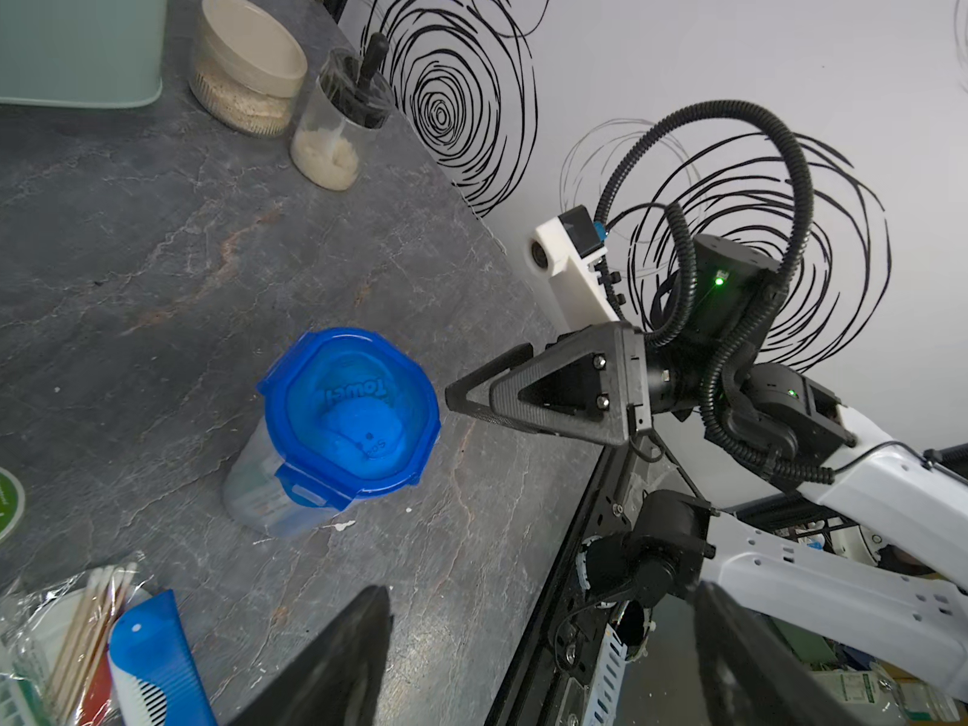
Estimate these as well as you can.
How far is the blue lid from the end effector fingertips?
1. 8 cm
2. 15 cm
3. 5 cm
2

